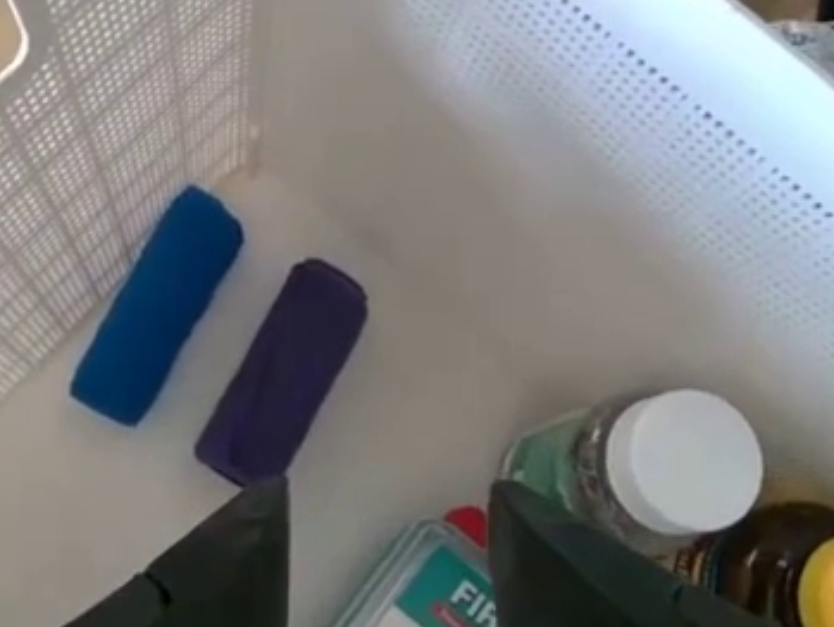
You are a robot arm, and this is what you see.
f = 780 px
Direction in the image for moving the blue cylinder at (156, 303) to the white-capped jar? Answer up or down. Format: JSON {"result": "down"}
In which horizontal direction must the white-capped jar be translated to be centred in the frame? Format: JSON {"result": "left"}
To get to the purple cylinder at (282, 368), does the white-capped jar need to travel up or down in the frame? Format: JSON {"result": "up"}
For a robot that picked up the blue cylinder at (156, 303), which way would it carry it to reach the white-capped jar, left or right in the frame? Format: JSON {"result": "right"}
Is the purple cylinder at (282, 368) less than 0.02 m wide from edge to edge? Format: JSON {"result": false}
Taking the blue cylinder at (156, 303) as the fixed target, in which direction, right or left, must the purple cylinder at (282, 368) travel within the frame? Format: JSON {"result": "left"}
